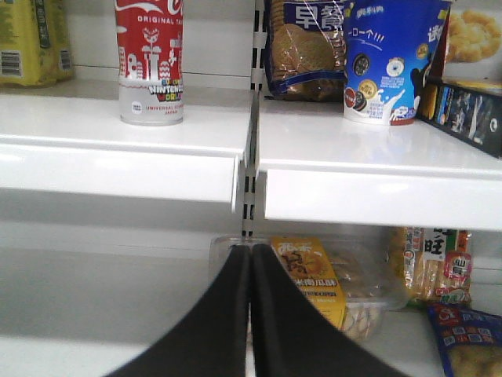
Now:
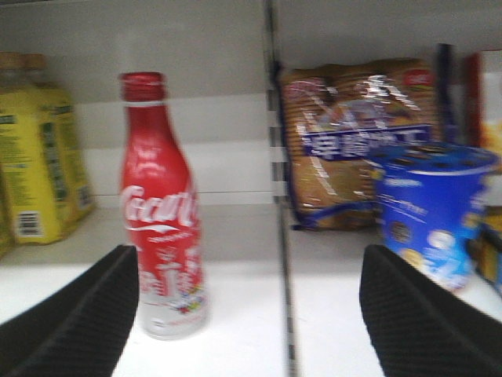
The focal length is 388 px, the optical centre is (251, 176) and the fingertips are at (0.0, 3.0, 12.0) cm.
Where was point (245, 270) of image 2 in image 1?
[218, 109]
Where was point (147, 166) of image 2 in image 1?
out of view
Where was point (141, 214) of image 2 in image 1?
out of view
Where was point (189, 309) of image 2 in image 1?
[166, 98]
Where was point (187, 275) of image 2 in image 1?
[168, 65]
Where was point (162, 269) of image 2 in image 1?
[146, 51]
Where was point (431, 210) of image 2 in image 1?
[389, 36]
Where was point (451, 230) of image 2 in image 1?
[403, 58]
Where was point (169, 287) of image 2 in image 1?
[151, 71]
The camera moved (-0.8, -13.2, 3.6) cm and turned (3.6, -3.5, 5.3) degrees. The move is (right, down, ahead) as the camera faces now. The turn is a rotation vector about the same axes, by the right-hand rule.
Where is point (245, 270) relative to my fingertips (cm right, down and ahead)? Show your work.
Match in image 1: (218, 109)
Lens distortion: small
Corrected for the turn = (218, 109) rotated by (-3.6, 3.5, -5.3) degrees = (237, 136)
Shift in y = 136 - 270 = -134 px
Pixels from centre = 136 - 176 = -40 px
Depth = (focal length * move down - pixels from centre * move ahead) / shift = (388 * (-13.2) - (-40) * 3.6) / (-134) = (-5121.6 - (-144)) / (-134) = -4977.6 / (-134) = 37.1 cm
Right of the camera = (x - centre x) * depth / focal length = (245 - 251) * 37.1 / 388 = -0.6 cm
Down from the camera = (y - centre y) * depth / focal length = (270 - 176) * 37.1 / 388 = 9.0 cm
Offset = (right, down, depth) - fingertips = (-0.6, 9.0, 37.1) - (0.0, 3.0, 12.0) = (-0.6, 6.0, 25.1) cm
Would closing now pinch that exact spot? no
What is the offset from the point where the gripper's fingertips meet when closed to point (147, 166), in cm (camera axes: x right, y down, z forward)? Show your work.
Match in image 1: out of view, so can't triangulate
Depth by eye ≈ 25.7 cm
Right of the camera = (x - centre x) * depth / focal length = (147 - 251) * 25.7 / 388 = -6.9 cm
Down from the camera = (y - centre y) * depth / focal length = (166 - 176) * 25.7 / 388 = -0.7 cm
Offset = (right, down, depth) - fingertips = (-6.9, -0.7, 25.7) - (0.0, 3.0, 12.0) = (-6.9, -3.7, 13.7) cm
Would closing now pinch that exact spot? no
